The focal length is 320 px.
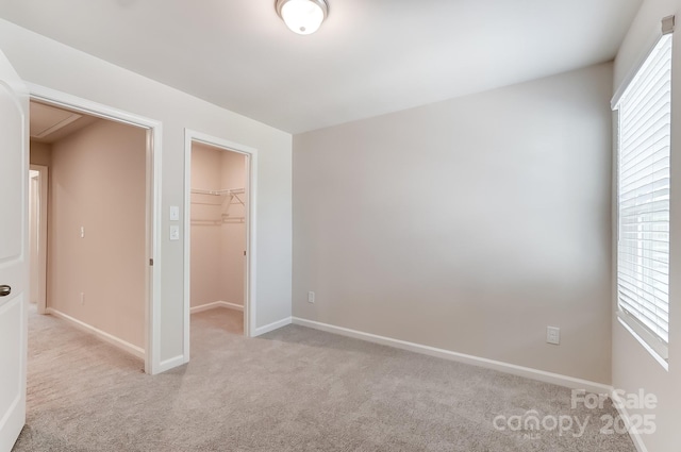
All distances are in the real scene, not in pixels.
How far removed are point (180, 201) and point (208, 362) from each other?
55.9 inches

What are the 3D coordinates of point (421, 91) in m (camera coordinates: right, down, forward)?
(0.70, -1.16, 2.75)

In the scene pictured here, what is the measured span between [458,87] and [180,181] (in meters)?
2.49

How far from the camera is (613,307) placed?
2197 mm

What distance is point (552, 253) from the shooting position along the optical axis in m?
2.42

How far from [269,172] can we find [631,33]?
3.13m

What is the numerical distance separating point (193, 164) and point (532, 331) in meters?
4.42

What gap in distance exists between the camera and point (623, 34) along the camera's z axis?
192 cm

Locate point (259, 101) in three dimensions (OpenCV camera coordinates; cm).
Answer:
(-76, -116, 295)

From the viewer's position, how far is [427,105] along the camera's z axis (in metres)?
3.00

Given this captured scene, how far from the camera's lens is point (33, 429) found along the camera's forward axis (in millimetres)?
1846

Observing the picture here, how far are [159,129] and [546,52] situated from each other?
2.90m

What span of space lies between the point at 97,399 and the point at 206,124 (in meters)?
2.31

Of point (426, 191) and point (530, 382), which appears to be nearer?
point (530, 382)

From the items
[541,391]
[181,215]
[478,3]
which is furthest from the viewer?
[181,215]

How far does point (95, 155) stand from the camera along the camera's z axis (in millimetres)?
3523

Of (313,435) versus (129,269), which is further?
(129,269)

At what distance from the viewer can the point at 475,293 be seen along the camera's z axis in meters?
2.75

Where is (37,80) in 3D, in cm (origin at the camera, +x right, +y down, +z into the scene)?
(-186, -89, 195)

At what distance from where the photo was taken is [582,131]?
2311 mm

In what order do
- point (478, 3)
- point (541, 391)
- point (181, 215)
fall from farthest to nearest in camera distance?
point (181, 215) → point (541, 391) → point (478, 3)

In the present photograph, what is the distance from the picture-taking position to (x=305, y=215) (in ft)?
12.6
